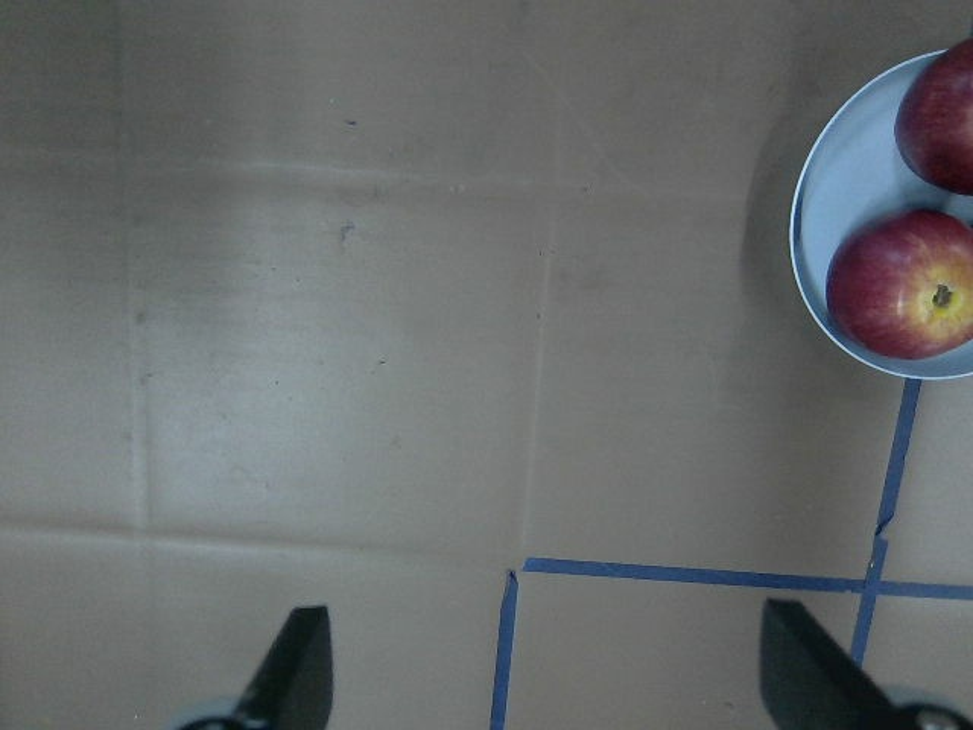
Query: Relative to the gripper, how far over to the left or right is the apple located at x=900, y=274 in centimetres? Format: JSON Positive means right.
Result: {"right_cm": 19.3}
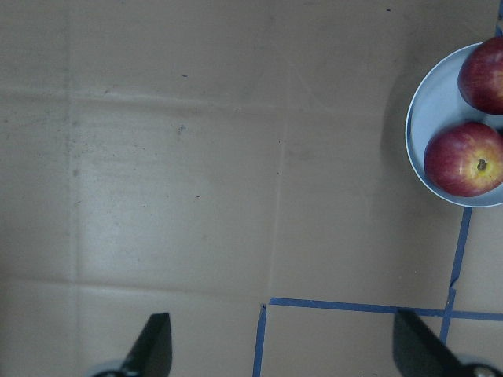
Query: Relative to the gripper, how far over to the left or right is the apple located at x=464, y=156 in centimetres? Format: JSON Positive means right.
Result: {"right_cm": 19.6}
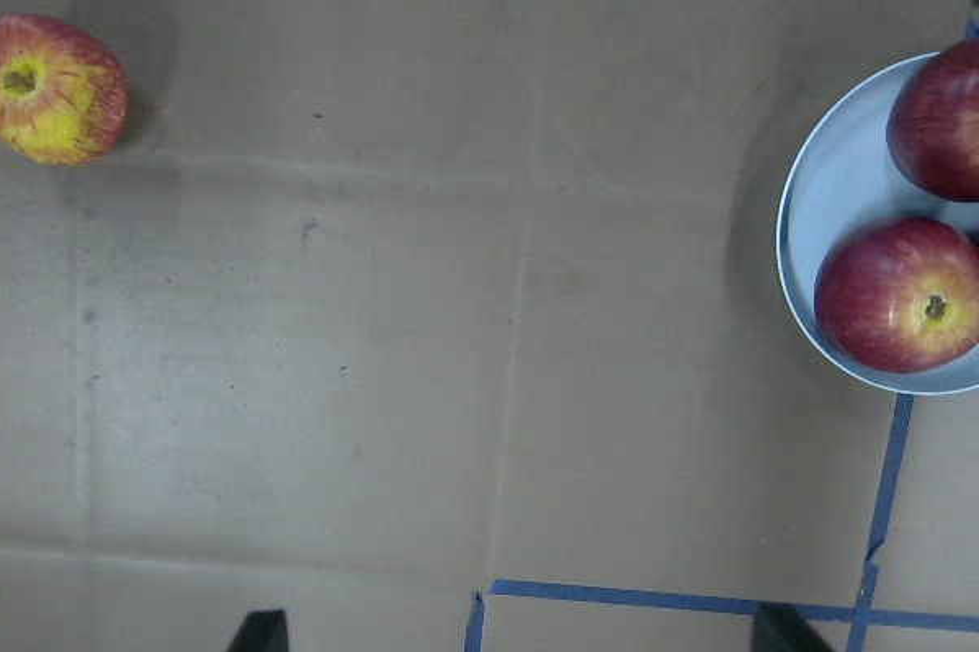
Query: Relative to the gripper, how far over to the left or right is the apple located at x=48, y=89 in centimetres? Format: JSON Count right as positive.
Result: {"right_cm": -20.7}
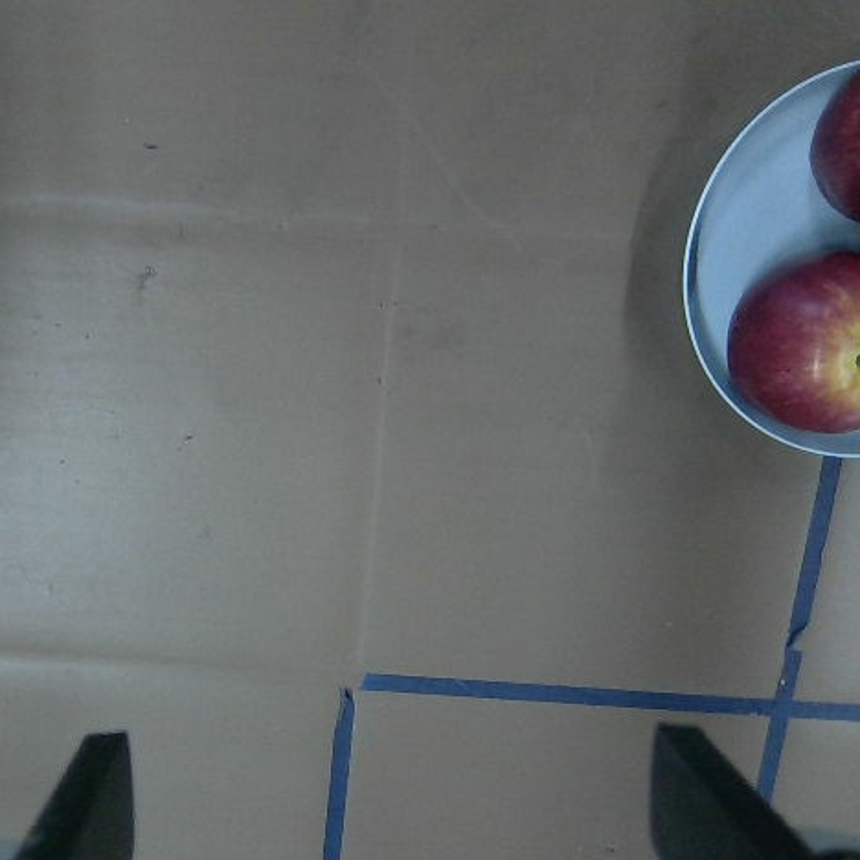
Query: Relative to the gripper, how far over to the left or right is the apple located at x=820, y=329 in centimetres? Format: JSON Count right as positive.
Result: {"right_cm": 19.2}
